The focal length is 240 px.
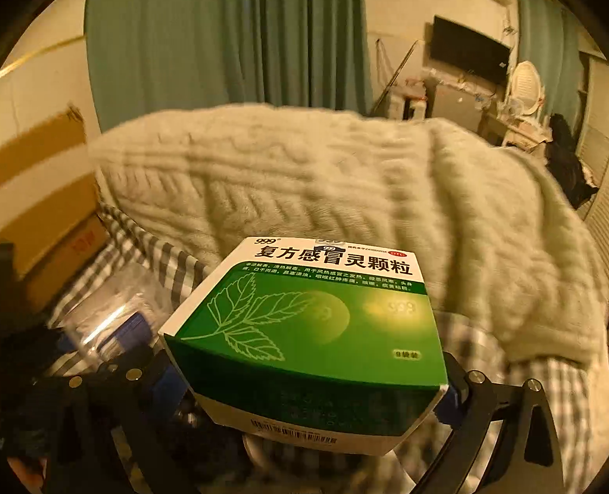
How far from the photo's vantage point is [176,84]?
2.962 feet

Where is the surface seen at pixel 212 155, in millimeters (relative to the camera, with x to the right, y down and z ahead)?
(-81, -82, 191)

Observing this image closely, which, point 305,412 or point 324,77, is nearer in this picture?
point 305,412

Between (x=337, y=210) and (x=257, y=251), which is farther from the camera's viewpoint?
(x=337, y=210)

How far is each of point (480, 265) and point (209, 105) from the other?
1553mm

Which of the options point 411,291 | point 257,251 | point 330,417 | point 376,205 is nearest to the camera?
point 330,417

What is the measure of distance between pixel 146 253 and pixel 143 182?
2.95 inches

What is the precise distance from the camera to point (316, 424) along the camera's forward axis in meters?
0.07

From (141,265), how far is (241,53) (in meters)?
1.89

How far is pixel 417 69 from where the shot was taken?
1343 mm

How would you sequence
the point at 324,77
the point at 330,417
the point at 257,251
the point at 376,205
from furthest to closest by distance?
the point at 324,77, the point at 376,205, the point at 257,251, the point at 330,417

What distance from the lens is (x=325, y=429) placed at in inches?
2.67

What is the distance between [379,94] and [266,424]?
2095 millimetres

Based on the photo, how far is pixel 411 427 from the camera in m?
0.06

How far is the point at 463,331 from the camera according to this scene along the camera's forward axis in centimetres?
12.1

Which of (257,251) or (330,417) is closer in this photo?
(330,417)

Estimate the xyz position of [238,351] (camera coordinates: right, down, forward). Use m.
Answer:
(-0.019, 0.030, 0.062)

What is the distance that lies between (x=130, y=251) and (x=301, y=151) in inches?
8.01

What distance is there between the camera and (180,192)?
0.20 meters

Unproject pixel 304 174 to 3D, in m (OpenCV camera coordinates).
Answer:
(0.000, -0.054, 0.176)

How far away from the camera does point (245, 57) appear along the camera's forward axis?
4.569 ft

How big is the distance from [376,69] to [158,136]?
1.93 meters

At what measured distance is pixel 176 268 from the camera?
0.655 feet
